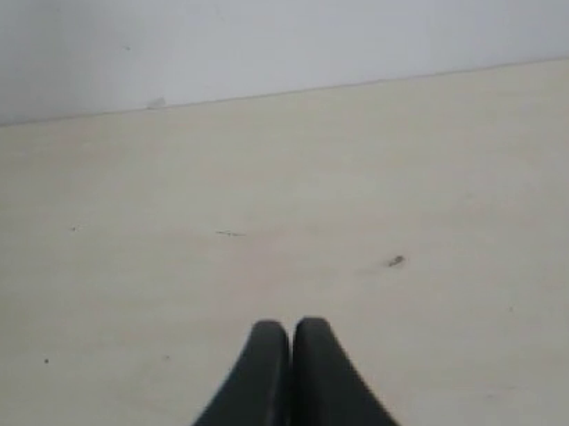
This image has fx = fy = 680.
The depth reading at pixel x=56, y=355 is 41.9 cm.
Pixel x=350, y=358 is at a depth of 37.5 cm.
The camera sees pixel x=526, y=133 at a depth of 54.1 cm.
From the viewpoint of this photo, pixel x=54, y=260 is 50.7 cm away.
